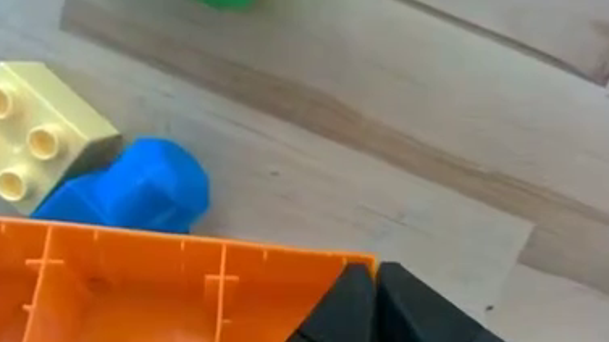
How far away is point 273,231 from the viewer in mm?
166

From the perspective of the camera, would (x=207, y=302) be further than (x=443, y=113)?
No

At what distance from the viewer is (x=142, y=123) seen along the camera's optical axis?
6.50 inches

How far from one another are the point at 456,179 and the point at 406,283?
2.82 inches

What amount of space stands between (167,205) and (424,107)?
78 millimetres

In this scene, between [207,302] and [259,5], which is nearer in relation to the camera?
[207,302]

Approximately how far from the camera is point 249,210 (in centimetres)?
16.6

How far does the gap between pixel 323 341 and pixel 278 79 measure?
101 millimetres

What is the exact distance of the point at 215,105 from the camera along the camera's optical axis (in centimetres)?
16.1

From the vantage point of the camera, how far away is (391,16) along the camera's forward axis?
0.150 m

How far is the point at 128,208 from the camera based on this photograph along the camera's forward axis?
14.2 cm

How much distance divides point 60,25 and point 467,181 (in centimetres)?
13.0

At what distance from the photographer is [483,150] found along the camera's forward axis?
15.3cm

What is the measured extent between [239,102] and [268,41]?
0.020 metres

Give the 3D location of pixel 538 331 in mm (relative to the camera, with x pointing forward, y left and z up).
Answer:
(161, -75, -51)

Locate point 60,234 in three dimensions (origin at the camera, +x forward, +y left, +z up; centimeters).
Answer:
(11.3, 5.1, -1.4)

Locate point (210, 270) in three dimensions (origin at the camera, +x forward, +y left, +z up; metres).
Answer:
(0.120, 0.021, -0.023)

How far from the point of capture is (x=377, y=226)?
16.2 cm

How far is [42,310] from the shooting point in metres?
0.113

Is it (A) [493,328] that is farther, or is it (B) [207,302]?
(A) [493,328]

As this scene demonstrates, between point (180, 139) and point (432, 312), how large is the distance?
0.108 m
